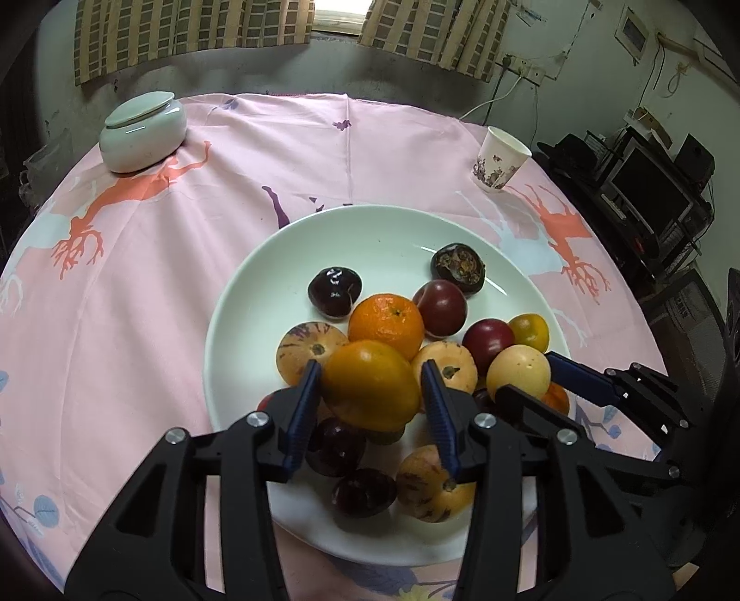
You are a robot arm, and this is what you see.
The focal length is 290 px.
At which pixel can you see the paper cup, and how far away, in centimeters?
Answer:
x=499, y=159, 32.3cm
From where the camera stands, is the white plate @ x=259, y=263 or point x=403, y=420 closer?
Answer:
Point x=403, y=420 is nearer the lens.
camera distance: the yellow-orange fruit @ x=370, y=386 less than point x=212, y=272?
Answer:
yes
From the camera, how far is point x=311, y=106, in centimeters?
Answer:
About 40.6cm.
